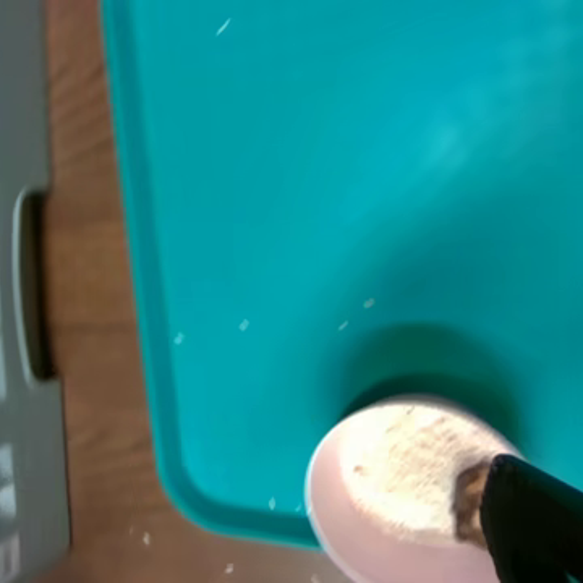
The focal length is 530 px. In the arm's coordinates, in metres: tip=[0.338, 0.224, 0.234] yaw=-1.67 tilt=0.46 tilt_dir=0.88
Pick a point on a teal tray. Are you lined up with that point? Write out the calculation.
Teal tray: at (397, 156)
Going straight down, the gripper lands at: (385, 282)
Error right in the image ~ 0.003 m
Error up in the image ~ 0.074 m
Image right, in the arm's axes = (cos(yaw), sin(yaw)) = (cos(-1.67), sin(-1.67)) = (-0.099, -0.995)
Image up, in the arm's axes = (-sin(yaw), cos(yaw)) = (0.995, -0.099)
Move = error right * image right + error up * image up = 0.003 * (-0.099, -0.995) + 0.074 * (0.995, -0.099) = (0.073, -0.010) m
New position = tip + move = (0.338, 0.224) + (0.073, -0.010) = (0.411, 0.214) m
Length of the move = sqrt(0.073**2 + (-0.010)**2) = 0.074 m
Lined up (within 0.02 m)? 0.074 >= 0.02, so no
